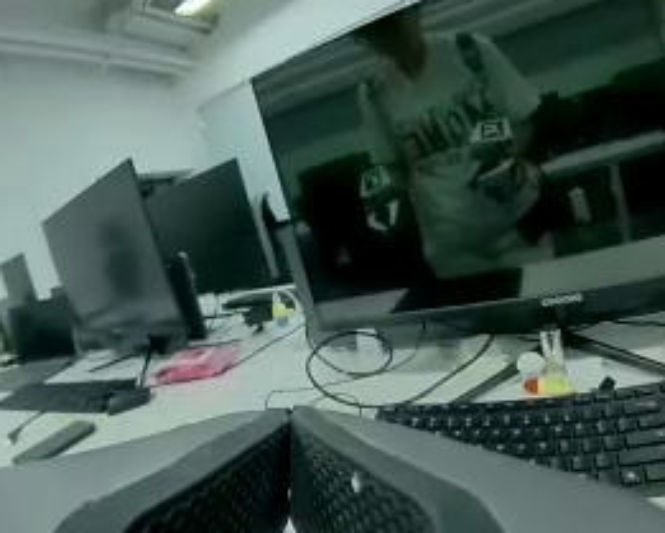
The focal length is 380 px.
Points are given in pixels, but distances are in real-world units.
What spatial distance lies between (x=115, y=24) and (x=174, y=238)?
2940 millimetres

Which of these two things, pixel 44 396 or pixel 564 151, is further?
pixel 44 396

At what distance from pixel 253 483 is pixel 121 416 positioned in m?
0.68

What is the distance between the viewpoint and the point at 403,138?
41.4cm

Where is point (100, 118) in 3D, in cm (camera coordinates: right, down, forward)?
(-209.1, -131.8, 294.4)

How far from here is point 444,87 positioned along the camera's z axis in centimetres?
37.9

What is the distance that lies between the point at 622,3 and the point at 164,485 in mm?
486

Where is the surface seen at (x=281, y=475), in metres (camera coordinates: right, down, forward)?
(-0.013, 0.058, 0.101)

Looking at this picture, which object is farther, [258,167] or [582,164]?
[258,167]

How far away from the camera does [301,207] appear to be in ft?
1.61

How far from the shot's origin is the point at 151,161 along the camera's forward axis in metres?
3.40

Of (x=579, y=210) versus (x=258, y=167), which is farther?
(x=258, y=167)

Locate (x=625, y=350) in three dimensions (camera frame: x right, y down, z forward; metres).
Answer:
(0.340, 0.103, 0.397)

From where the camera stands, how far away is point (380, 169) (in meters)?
0.43

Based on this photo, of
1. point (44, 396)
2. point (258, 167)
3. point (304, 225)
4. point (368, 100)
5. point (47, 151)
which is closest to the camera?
point (368, 100)

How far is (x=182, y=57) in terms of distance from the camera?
3334 millimetres

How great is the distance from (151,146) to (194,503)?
395.5 cm

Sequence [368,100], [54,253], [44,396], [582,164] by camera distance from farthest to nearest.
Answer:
1. [54,253]
2. [44,396]
3. [368,100]
4. [582,164]

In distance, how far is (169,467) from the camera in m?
0.07

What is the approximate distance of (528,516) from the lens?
6.2cm

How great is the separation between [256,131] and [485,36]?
3.38 metres

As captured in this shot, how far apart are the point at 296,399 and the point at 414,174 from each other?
0.37 meters

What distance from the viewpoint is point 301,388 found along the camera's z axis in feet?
1.97
